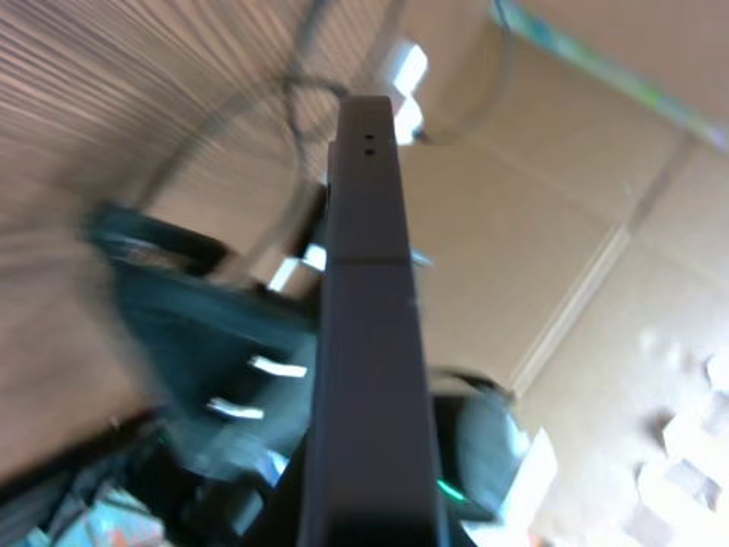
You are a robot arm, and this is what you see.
1. How much further away from here is point (299, 187) than point (161, 90)? Answer in cm. A rough figure will do. Spell it out.
twenty-eight centimetres
2. Let me check the distance from point (628, 406) to point (299, 187). Answer in cm. A rough figure will do. Spell it out.
seventy-nine centimetres
3. Point (284, 148) from point (421, 240), distance? Answer in cm. A rough figure will do. Spell it out.
fifty-eight centimetres
4. Looking at this photo, what's the depth of point (9, 213)? Answer in cm. A rough figure will do. Spell it out.
twenty-two centimetres
5. So how far is point (653, 371) from point (161, 90)? Answer in cm. A rough figure will do. Spell it out.
ninety-nine centimetres
6. Quick one: depth of point (284, 148)? Answer in cm. A rough figure will do. Spell it out.
forty-five centimetres
